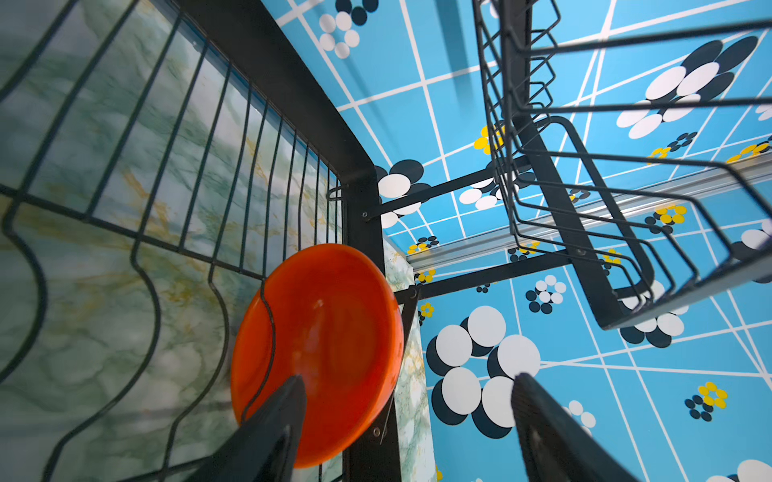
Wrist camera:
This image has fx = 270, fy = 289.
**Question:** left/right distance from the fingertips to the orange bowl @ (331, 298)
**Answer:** Left: 5.2 centimeters

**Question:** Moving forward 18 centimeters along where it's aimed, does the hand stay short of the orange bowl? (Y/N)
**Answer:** N

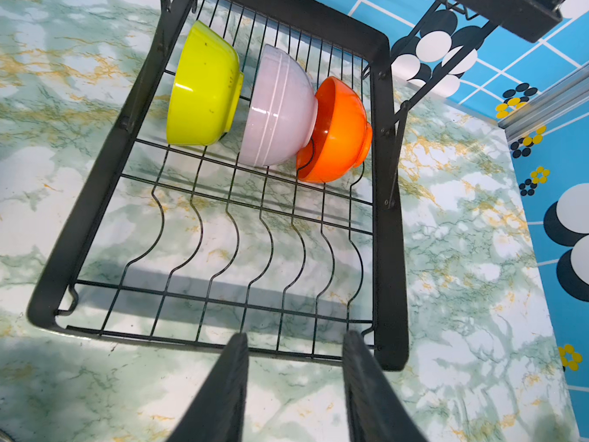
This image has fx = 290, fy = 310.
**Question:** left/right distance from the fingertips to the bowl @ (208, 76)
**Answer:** Left: 6.9 centimeters

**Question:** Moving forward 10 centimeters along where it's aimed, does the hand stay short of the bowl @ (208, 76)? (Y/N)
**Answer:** Y

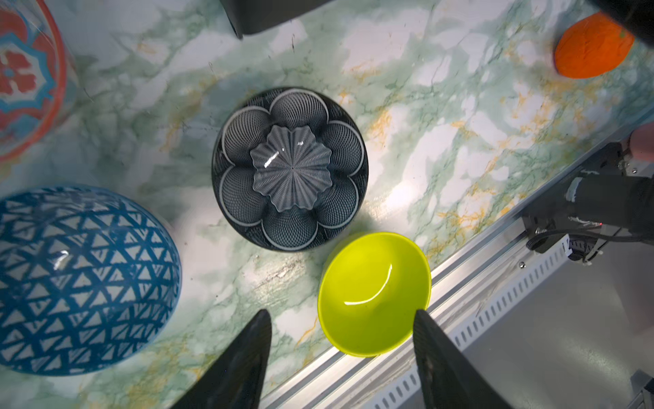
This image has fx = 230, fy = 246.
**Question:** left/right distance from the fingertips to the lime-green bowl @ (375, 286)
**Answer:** Right: 4.3 centimeters

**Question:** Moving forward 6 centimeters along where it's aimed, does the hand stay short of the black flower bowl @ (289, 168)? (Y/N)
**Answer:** Y

